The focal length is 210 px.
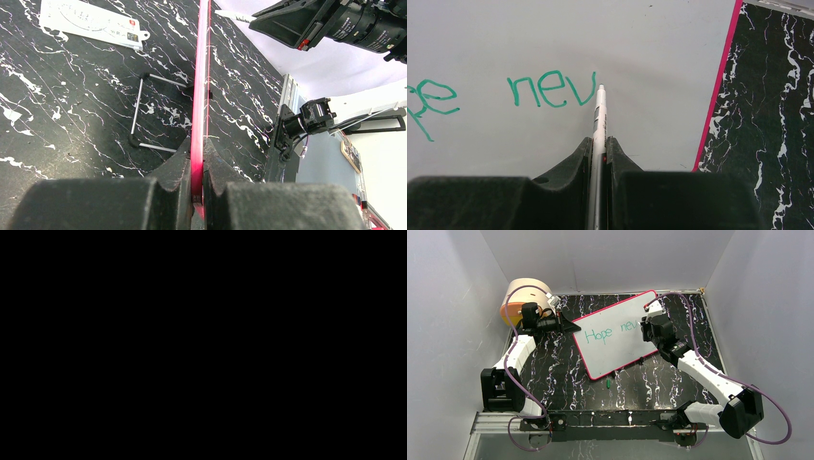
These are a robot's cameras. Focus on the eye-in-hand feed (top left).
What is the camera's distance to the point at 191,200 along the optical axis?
9.6cm

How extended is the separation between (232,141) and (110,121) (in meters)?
0.280

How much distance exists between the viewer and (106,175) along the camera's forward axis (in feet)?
1.011

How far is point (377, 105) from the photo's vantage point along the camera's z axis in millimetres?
493

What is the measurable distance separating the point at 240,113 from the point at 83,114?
1.233 ft

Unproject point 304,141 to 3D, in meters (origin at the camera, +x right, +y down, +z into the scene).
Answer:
(0.362, 0.086, 0.711)

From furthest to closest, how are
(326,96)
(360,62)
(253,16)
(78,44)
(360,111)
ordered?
(326,96) > (360,62) > (360,111) > (78,44) > (253,16)

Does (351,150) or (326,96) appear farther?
(351,150)

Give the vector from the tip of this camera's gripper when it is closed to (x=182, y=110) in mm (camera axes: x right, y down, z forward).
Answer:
(-34, -32, 295)

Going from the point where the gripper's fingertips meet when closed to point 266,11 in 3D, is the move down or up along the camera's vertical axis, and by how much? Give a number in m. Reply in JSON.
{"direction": "up", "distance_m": 0.183}

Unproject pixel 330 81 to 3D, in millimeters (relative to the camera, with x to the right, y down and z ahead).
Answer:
(514, -138, 807)

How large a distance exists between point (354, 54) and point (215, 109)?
57.8 centimetres

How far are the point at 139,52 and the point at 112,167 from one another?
24.4cm

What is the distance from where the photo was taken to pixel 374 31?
285 mm

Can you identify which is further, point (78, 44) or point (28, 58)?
point (78, 44)

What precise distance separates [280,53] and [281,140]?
37.2cm

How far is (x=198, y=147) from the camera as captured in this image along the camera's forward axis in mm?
105

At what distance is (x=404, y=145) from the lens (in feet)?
3.381

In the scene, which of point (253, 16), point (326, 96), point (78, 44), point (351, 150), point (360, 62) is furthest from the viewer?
point (351, 150)

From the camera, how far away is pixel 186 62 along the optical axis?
20.13 inches

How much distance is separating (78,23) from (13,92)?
173 mm

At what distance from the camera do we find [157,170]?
0.087m

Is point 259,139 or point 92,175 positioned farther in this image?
point 259,139

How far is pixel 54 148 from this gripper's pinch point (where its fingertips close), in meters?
0.240

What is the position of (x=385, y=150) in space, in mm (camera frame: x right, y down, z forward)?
(958, 174, 1053)

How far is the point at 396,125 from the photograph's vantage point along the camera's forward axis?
3.661ft

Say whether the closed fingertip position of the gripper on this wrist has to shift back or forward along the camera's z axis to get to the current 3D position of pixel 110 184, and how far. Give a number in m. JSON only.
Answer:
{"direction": "back", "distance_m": 0.116}
